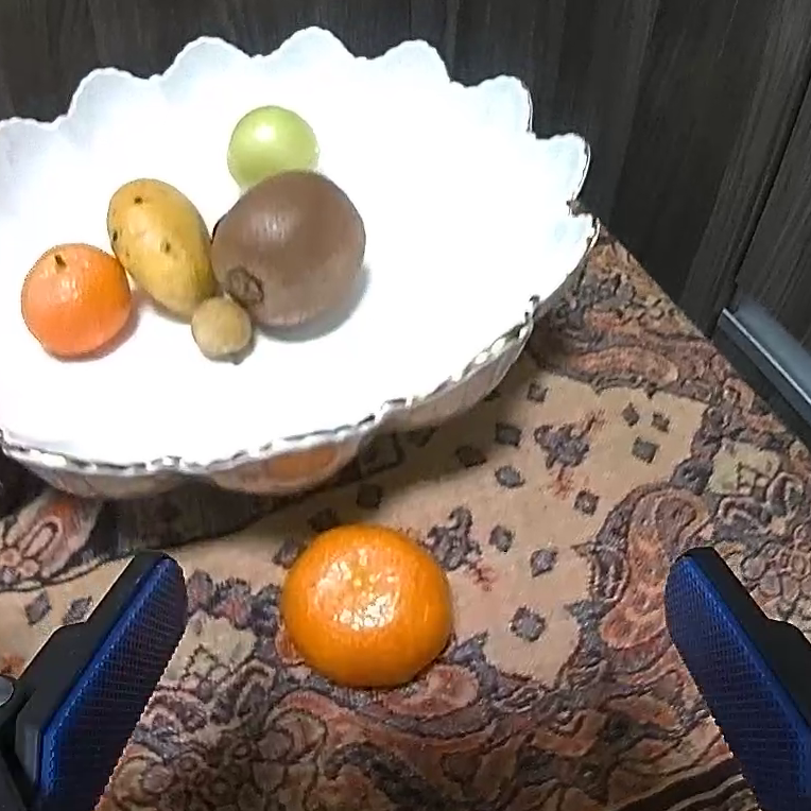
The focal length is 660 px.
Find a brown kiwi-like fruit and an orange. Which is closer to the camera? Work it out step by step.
Brown kiwi-like fruit: pixel (288, 251), depth: about 23.0 cm
Orange: pixel (364, 601), depth: about 15.9 cm
Compare the depths: 15.9 < 23.0
Answer: orange
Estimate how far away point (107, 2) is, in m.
0.431
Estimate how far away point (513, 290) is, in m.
0.237
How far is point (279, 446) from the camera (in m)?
0.147
